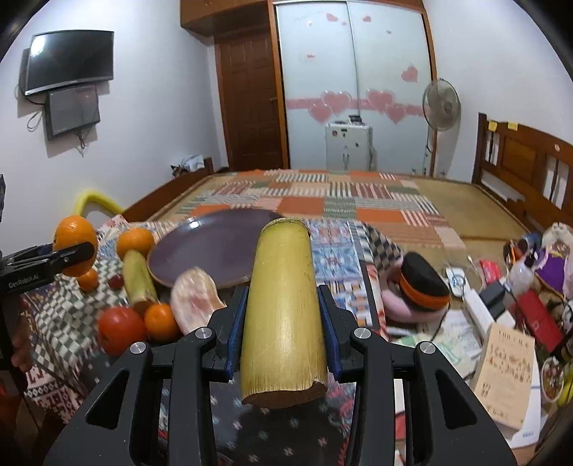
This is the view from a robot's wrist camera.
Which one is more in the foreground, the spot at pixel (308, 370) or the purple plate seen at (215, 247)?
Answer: That would be the spot at pixel (308, 370).
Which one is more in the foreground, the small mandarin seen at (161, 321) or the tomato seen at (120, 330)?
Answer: That would be the tomato.
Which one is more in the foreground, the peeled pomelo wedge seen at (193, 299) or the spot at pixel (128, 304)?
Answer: That would be the peeled pomelo wedge seen at (193, 299).
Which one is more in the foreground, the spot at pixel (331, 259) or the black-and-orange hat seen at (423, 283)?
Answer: That would be the spot at pixel (331, 259).
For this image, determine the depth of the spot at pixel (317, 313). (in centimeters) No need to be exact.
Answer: Looks like 9 centimeters.
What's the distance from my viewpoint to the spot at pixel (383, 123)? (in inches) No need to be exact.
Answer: 67 inches.
